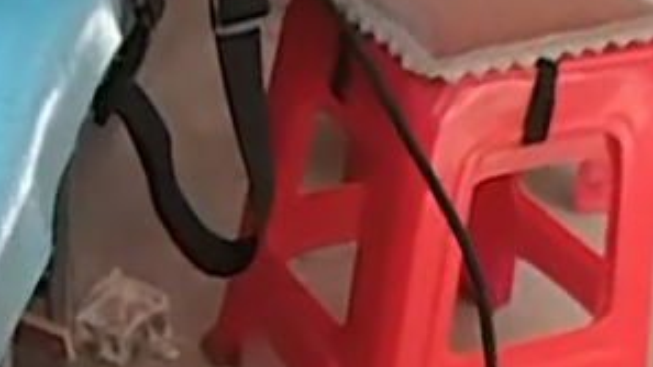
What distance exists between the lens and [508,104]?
127.3 centimetres

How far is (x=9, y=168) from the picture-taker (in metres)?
0.40

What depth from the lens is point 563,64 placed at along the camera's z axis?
1.28 m

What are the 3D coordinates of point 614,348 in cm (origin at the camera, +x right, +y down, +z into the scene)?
(28.7, 16.5, 143.0)

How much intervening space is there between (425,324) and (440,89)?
9.31 inches

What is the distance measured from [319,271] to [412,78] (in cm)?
47.3

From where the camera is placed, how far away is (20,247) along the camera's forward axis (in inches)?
15.36

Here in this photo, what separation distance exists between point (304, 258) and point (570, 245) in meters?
0.33

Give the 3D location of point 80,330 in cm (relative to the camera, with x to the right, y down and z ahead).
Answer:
(-28.3, 17.0, 159.8)

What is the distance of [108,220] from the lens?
1.62 meters

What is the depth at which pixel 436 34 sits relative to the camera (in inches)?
49.49

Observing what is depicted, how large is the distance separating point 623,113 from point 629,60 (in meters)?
0.05

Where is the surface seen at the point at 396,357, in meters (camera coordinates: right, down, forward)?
(0.067, 0.166, 1.352)

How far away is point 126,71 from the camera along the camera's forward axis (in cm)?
60.4

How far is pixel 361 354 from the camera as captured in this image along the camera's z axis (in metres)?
1.37

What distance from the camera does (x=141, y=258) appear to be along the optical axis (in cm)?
163.8
